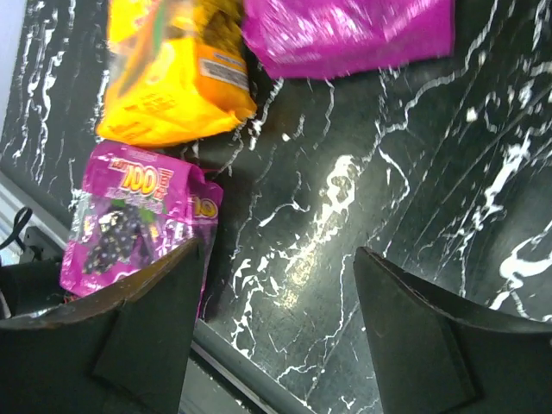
<question>how much left or right till im lined up with the purple candy bag at pixel (147, 202)
(Unit: inches) No need to be exact. Return JSON. Use signs: + is left.</question>
<answer>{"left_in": 5}</answer>
<question>Find: distance between gripper tips and the orange-yellow bag at pixel (178, 90). (Unit: inches) No need to be exact. Return JSON.</question>
<answer>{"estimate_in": 6}</answer>
